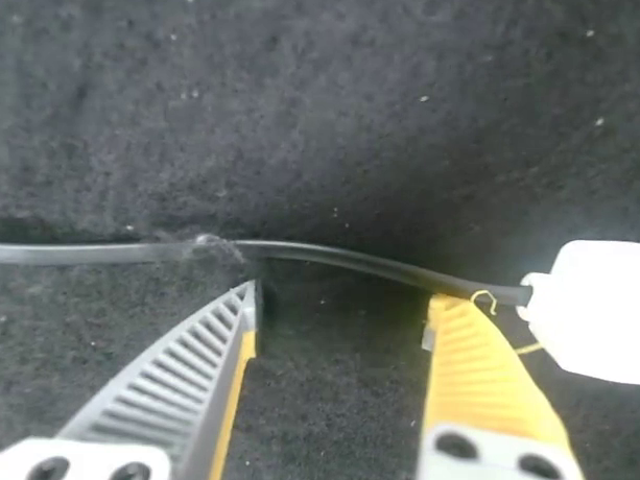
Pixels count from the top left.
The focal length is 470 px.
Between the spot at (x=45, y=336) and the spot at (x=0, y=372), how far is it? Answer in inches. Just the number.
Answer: 0.8
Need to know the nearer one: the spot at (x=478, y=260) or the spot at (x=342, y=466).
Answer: spot at (x=478, y=260)
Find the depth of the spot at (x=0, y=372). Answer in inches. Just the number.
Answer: 4.8
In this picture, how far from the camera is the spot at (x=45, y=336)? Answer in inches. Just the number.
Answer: 4.6
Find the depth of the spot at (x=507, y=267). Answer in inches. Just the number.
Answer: 4.7
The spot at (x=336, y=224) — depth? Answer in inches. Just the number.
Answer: 4.4
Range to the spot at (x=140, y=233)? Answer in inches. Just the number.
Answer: 4.3
